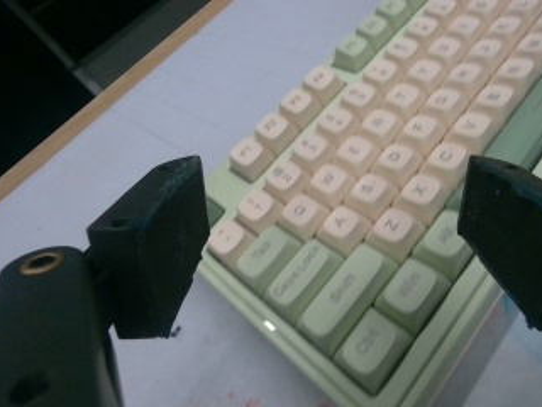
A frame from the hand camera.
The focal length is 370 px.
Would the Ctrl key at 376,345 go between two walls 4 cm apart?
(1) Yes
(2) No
(1)
